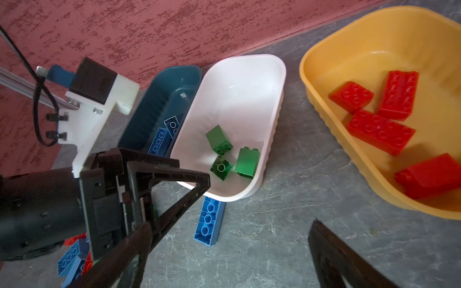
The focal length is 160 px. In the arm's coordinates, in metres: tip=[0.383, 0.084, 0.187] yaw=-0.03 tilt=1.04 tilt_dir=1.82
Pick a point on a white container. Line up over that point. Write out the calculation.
White container: pixel (239, 96)
Going straight down, the gripper lands at: (276, 234)
Gap right in the image ≈ -0.043 m
Gap up in the image ≈ 0.250 m
Image right, in the arm's axes = (cos(yaw), sin(yaw)) = (cos(-0.03), sin(-0.03)) = (1.000, -0.030)
Image up, in the arm's axes = (-sin(yaw), cos(yaw)) = (0.030, 1.000)
Move = gap right × image right + gap up × image up = -0.043 × (1.000, -0.030) + 0.250 × (0.030, 1.000) = (-0.035, 0.251) m
Goal = tip + move = (0.383, 0.084) + (-0.035, 0.251) = (0.348, 0.335) m
Distance to move = √((-0.035)² + 0.251²) = 0.253 m
Lined up already (within 0.02 m)? 0.253 ≥ 0.02, so no
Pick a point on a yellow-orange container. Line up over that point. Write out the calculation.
Yellow-orange container: pixel (404, 38)
Going straight down, the gripper lands at: (276, 234)
Gap right in the image ≈ 0.223 m
Gap up in the image ≈ 0.232 m
Image right, in the arm's axes = (cos(yaw), sin(yaw)) = (cos(-0.03), sin(-0.03)) = (1.000, -0.030)
Image up, in the arm's axes = (-sin(yaw), cos(yaw)) = (0.030, 1.000)
Move = gap right × image right + gap up × image up = 0.223 × (1.000, -0.030) + 0.232 × (0.030, 1.000) = (0.230, 0.225) m
Goal = tip + move = (0.383, 0.084) + (0.230, 0.225) = (0.613, 0.309) m
Distance to move = √(0.230² + 0.225²) = 0.322 m
Lined up already (within 0.02 m)? 0.322 ≥ 0.02, so no
